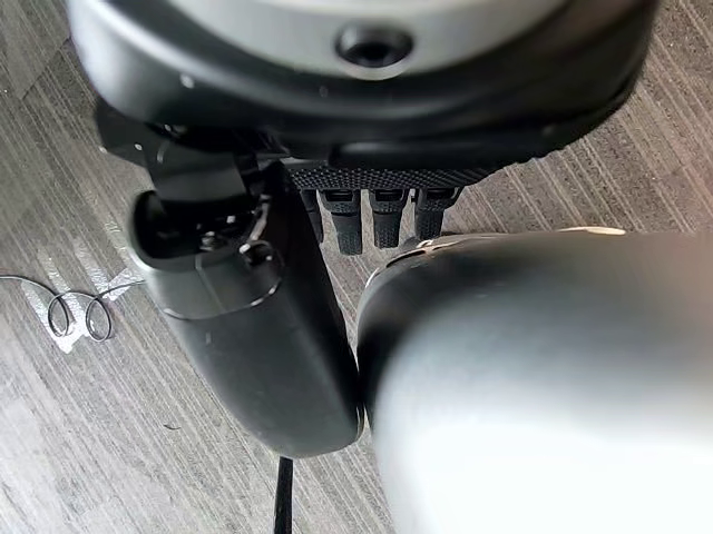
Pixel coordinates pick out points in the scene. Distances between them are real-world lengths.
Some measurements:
How far from point (x=622, y=296) is point (x=15, y=40)? Roughly 124.2 centimetres in a straight line.
depth from camera for point (x=128, y=151) Roughly 5.8 centimetres.
Tell me which of point (x=236, y=510) and point (x=420, y=377) sits nearer to the lens. Point (x=420, y=377) sits closer.
